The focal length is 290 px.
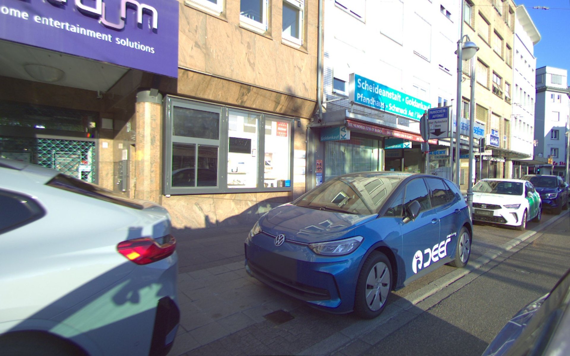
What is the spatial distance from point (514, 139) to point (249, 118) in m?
29.0

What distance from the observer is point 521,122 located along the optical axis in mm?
28330

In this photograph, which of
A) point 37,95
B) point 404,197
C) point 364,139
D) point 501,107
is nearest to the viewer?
point 404,197

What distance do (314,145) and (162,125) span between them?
191 inches

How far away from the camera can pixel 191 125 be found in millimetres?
7056

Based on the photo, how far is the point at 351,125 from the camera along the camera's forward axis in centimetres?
891

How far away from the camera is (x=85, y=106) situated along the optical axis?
890cm

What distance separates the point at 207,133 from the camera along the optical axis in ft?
24.2

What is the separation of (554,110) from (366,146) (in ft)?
190

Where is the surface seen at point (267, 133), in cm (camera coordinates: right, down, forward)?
(-40, -120, 882)

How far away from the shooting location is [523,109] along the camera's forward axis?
2894 cm

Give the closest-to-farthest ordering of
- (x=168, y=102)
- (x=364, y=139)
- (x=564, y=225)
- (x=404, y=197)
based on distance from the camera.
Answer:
(x=404, y=197) < (x=168, y=102) < (x=564, y=225) < (x=364, y=139)

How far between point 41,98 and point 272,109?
21.2 ft

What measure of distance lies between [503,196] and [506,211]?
0.53 m

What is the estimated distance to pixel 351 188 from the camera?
17.5 feet

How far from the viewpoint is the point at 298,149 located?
368 inches

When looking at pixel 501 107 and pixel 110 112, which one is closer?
pixel 110 112

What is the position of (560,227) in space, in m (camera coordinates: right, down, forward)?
(8.46, 1.55, 8.93)

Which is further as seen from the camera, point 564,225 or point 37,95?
point 564,225

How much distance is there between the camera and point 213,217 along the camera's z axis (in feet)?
24.8

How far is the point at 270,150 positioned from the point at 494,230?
659cm

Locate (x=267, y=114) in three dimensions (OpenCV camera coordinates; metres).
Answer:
(-0.38, -1.65, 8.44)

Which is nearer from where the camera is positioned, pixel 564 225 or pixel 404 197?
pixel 404 197
